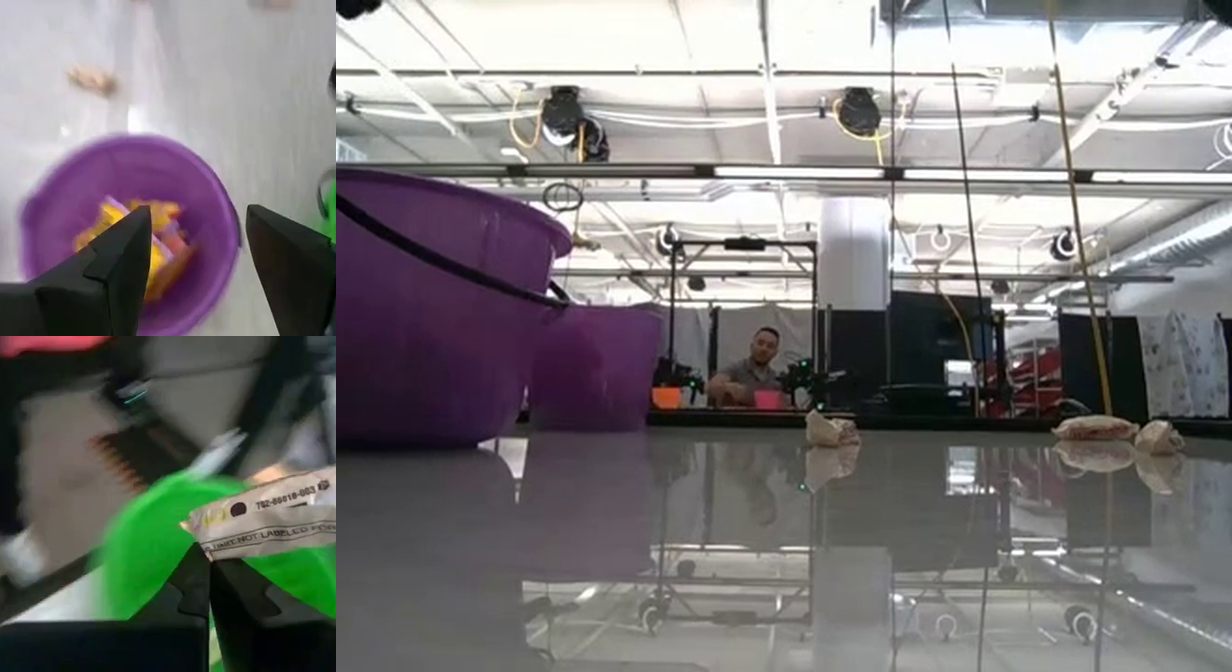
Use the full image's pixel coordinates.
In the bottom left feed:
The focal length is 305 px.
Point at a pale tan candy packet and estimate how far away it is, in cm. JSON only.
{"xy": [318, 513], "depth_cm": 8.5}
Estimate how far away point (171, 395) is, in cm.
221.1
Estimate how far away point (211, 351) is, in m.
2.974
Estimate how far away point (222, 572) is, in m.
0.083
